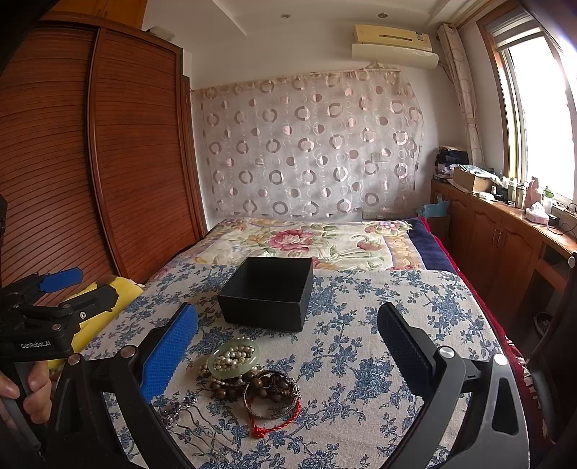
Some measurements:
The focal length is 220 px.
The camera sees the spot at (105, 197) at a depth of 72 cm.
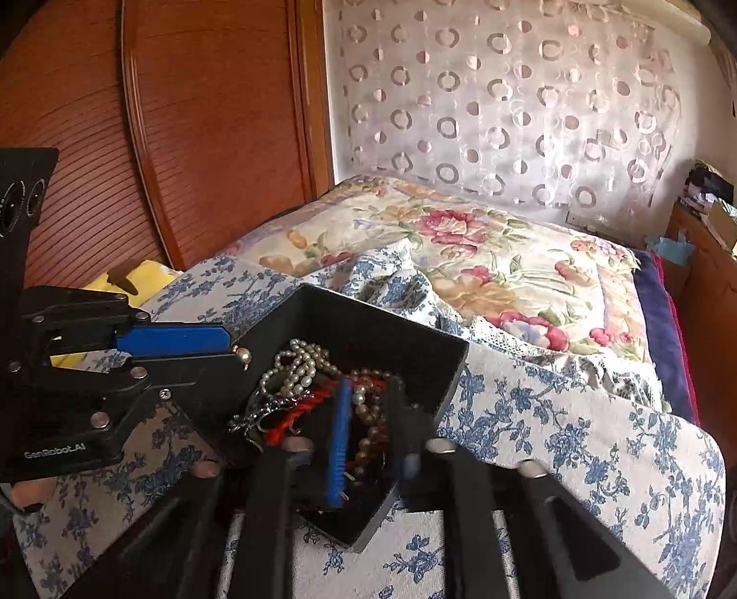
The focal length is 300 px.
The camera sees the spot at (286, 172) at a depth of 115 cm.
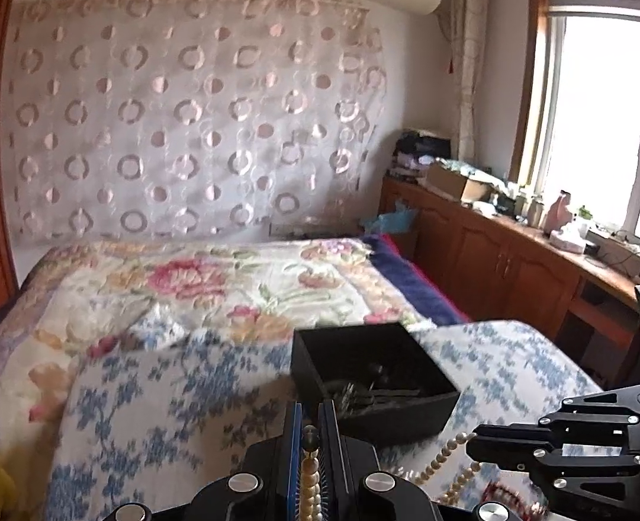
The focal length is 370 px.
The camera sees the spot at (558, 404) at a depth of 37 cm.
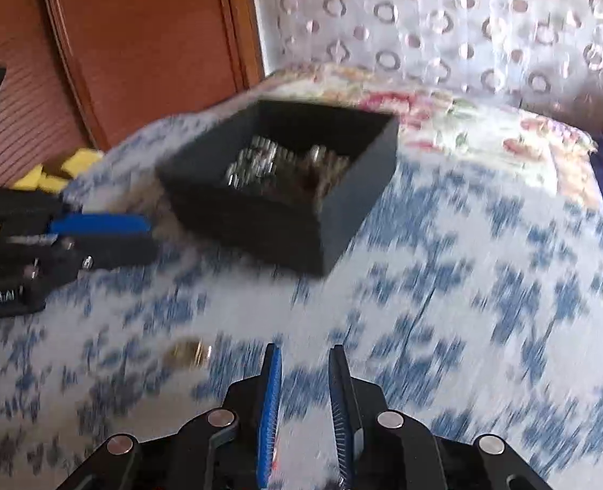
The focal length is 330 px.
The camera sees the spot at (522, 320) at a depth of 16 cm.
